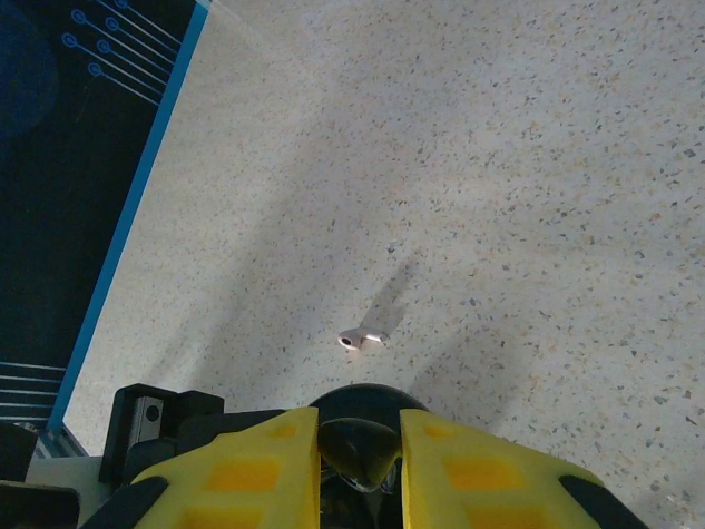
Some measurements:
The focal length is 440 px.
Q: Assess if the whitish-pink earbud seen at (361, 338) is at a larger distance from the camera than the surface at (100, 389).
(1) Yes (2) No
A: (2) No
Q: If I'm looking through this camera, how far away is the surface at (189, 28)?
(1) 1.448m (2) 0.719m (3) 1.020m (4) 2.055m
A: (2) 0.719m
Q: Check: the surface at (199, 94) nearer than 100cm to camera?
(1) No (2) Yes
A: (2) Yes
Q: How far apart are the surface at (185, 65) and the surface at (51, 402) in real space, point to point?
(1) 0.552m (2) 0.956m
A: (1) 0.552m
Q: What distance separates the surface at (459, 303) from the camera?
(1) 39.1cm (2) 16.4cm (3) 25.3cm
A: (3) 25.3cm
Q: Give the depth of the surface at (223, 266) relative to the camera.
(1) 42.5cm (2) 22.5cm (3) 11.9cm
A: (1) 42.5cm
